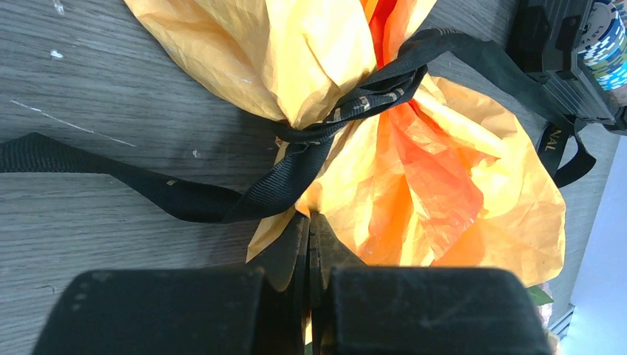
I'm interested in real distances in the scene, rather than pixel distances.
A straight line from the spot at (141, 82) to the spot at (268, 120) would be 2.2 inches long.
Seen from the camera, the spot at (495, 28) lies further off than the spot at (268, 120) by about 4.1 inches.
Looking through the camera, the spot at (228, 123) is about 5.6 inches away.
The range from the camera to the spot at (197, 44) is 4.5 inches.
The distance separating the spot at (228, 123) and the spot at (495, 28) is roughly 9.5 inches.
